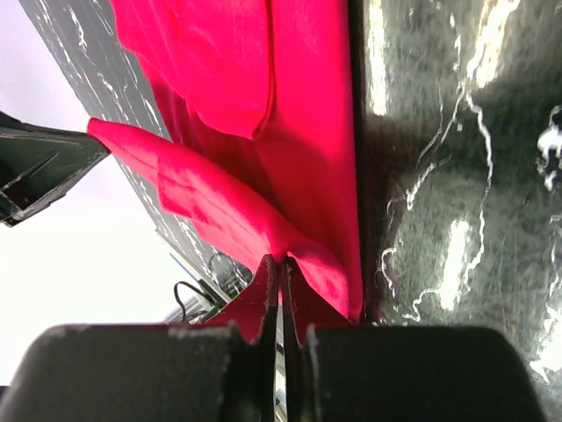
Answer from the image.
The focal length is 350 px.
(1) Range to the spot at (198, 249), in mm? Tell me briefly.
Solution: The camera is separated from the spot at (198, 249) by 557 millimeters.
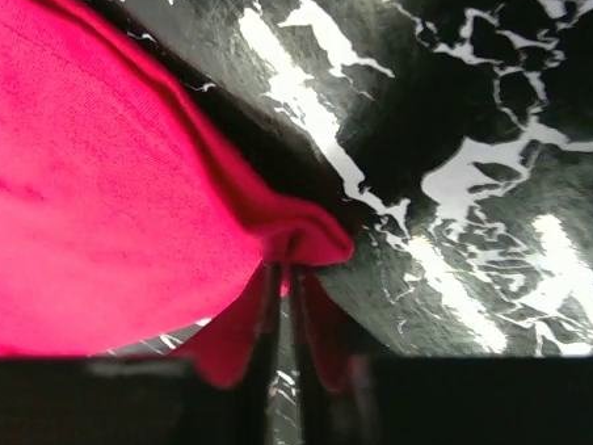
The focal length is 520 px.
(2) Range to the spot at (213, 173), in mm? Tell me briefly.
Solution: The camera is separated from the spot at (213, 173) by 123 millimeters.
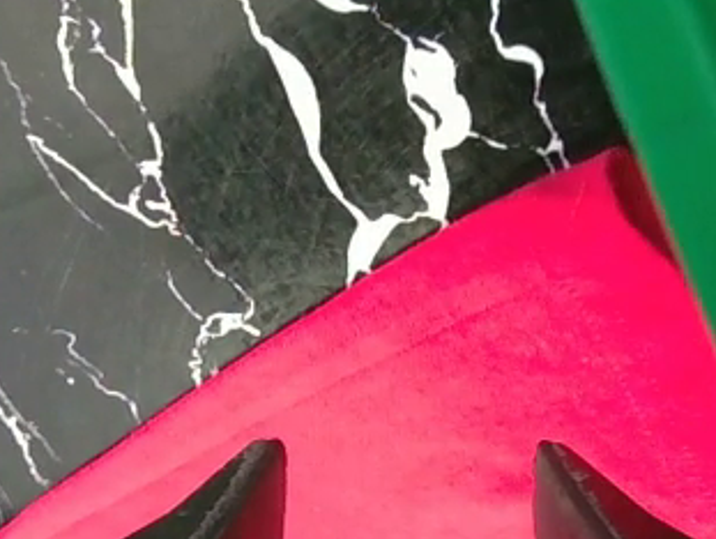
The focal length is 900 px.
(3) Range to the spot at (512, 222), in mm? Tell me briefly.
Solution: The camera is separated from the spot at (512, 222) by 176 millimeters.
